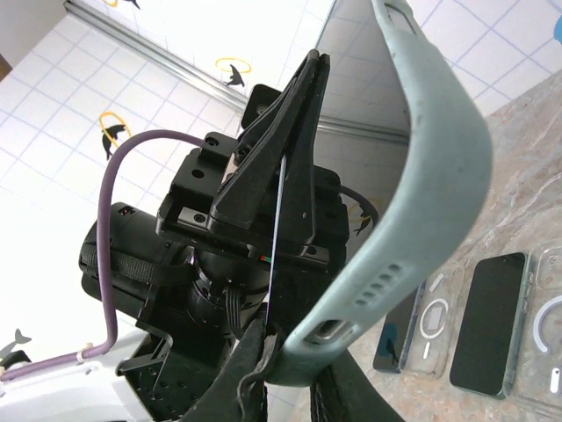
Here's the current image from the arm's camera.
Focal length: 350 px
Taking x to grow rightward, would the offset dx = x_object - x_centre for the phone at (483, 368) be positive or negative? Positive
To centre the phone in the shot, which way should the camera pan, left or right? Right
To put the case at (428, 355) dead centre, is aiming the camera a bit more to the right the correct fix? Yes
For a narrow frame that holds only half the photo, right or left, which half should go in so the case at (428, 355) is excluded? Left
